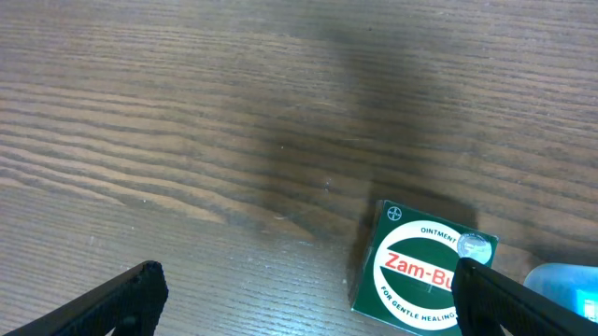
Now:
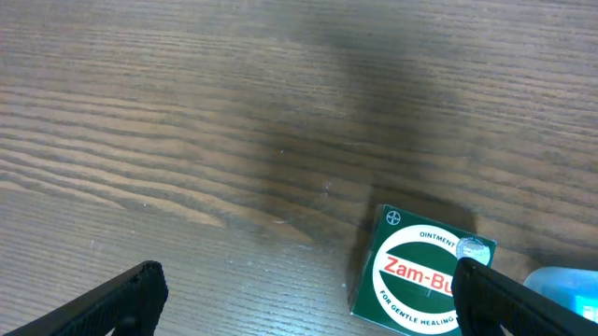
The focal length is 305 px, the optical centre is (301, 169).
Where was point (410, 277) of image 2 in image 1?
[411, 273]
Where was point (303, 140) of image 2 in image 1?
[303, 136]
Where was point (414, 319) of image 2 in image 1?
[415, 315]
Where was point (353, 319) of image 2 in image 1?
[354, 315]
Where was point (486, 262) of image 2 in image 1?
[487, 259]
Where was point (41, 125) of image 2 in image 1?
[40, 121]
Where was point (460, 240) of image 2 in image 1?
[461, 236]
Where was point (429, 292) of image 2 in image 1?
[430, 288]
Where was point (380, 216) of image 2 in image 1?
[381, 212]
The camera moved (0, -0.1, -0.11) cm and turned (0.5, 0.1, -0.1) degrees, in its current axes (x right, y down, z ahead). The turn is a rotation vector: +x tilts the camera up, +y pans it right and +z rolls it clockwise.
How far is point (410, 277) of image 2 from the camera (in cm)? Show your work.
Same point in image 1: (411, 273)
Lens distortion: small
Without the rotation = (411, 273) rotated by (-0.5, -0.1, 0.1) degrees = (411, 276)
Parallax in x = 411 - 410 = 1 px, too small to triangulate
Estimated depth ~ 16.2 cm
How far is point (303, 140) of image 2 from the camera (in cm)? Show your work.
Same point in image 1: (303, 136)
Lens distortion: small
Without the rotation = (303, 136) rotated by (-0.5, -0.1, 0.1) degrees = (303, 139)
Parallax in y = 139 - 140 = -1 px, too small to triangulate
Estimated depth ~ 21.1 cm
